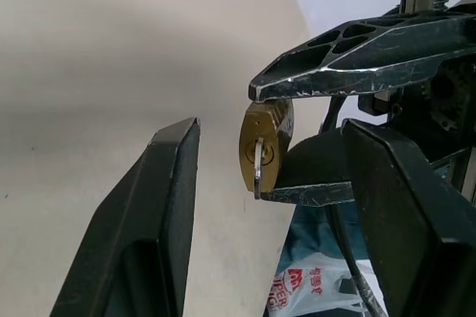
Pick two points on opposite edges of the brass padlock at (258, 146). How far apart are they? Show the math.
Real size ≈ 1.3 cm
Endpoints: (239, 143), (286, 151)
Apparent size = √((286 − 239)² + (151 − 143)²) = 48 px
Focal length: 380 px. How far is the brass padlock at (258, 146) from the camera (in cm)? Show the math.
Distance = focal length × real size ÷ apparent size = 380 × 1.3 ÷ 48 = 10.3 cm
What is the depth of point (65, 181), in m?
0.172
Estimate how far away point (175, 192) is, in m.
0.069
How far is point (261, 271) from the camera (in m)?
0.296
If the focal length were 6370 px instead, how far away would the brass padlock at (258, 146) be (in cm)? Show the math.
Distance = focal length × real size ÷ apparent size = 6370 × 1.3 ÷ 48 = 172.5 cm
